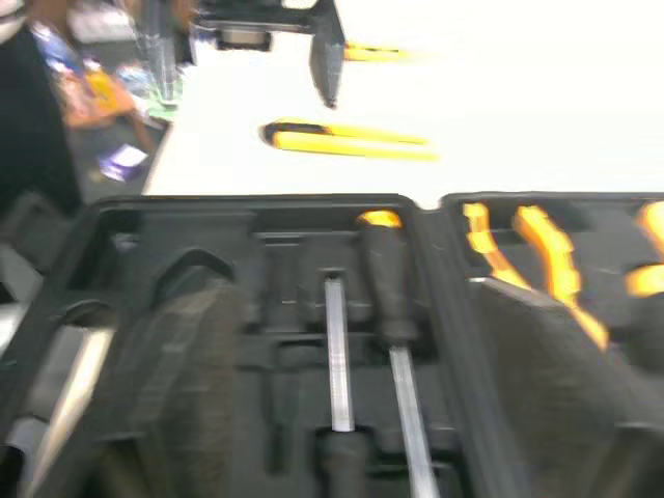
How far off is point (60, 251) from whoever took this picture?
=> Point (60, 251) sits about 0.200 metres away.
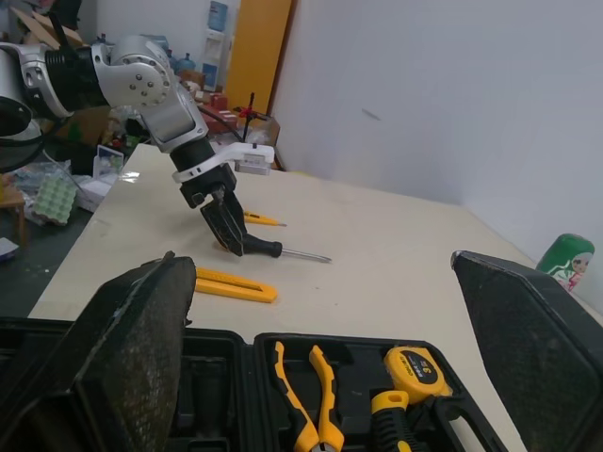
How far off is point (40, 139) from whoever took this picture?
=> Point (40, 139) sits about 0.357 metres away.
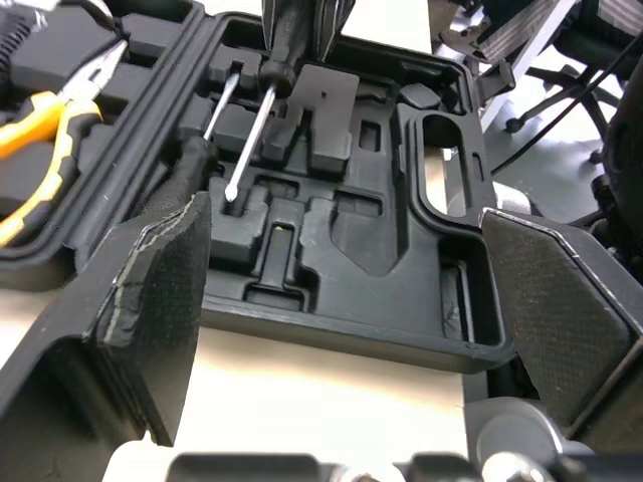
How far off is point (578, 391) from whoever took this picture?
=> Point (578, 391) sits about 0.066 metres away.
